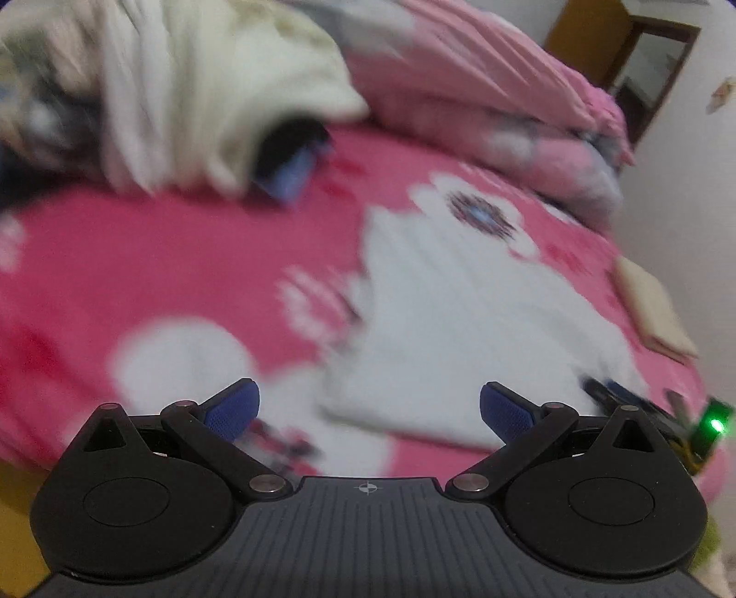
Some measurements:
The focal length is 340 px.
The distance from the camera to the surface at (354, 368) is 0.243 m.
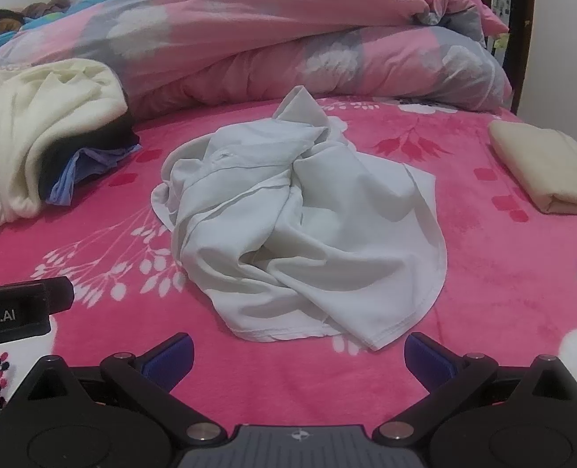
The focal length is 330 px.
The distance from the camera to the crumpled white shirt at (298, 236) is 0.248 m.
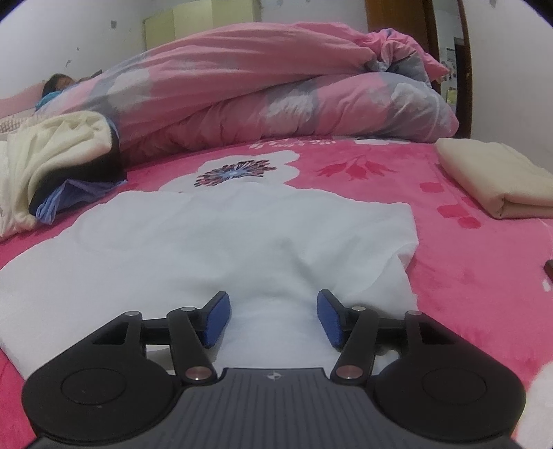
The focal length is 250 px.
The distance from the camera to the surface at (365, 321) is 0.083 m.
